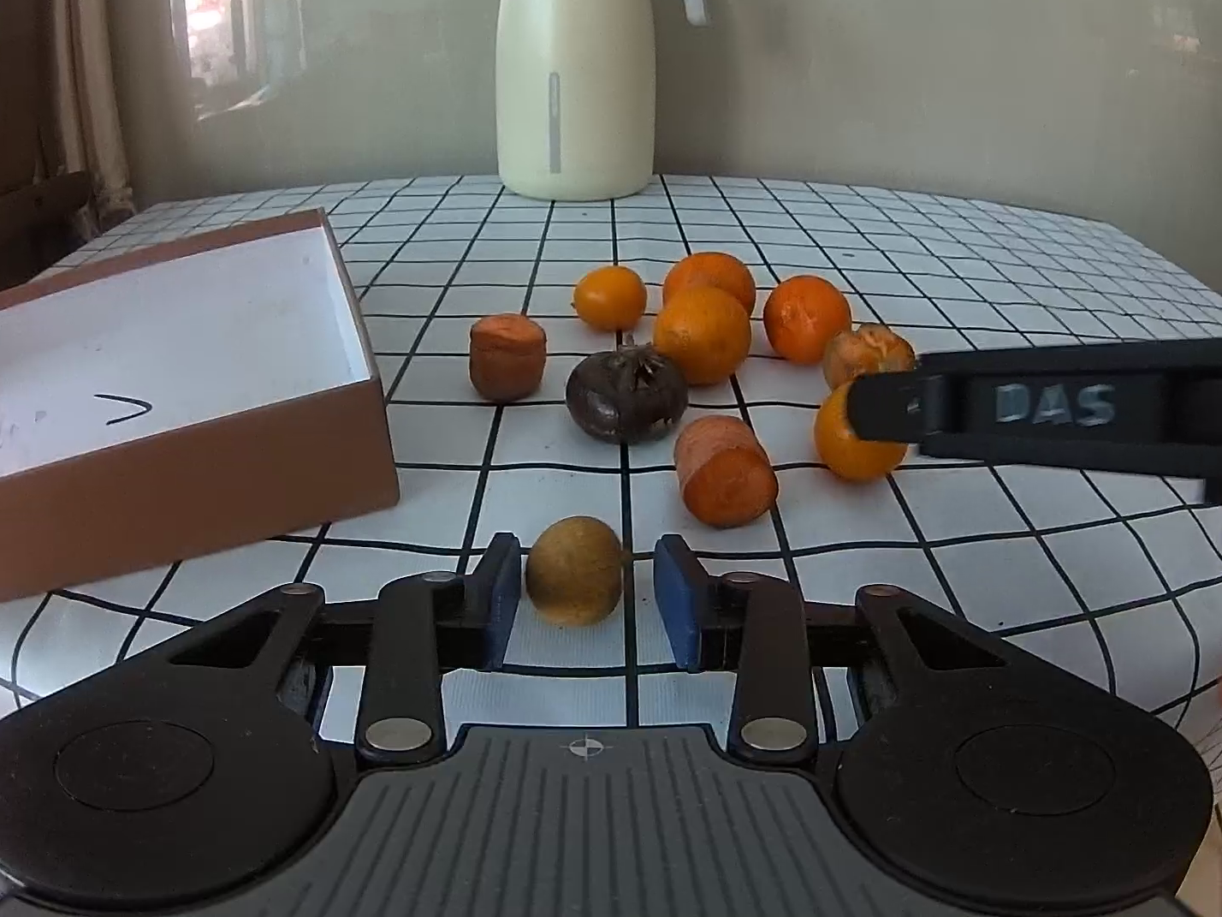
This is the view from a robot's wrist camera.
Operator: For a loop over y counting up from 0 in top-left-origin pixel coordinates, which is reached first, the carrot stub or the small tan round fruit seen at x=575, y=581?
A) the carrot stub
B) the small tan round fruit
Robot: A
Operator: After applying np.flipud to the image, which would appear lower, the small tan round fruit seen at x=575, y=581 or the carrot stub?
A) the carrot stub
B) the small tan round fruit
Robot: A
Operator: Suppose a camera move to centre the open brown box seen at x=160, y=352 is too small. Which side of centre will the open brown box seen at x=160, y=352 still be on, left or right?
A) left
B) right
Robot: A
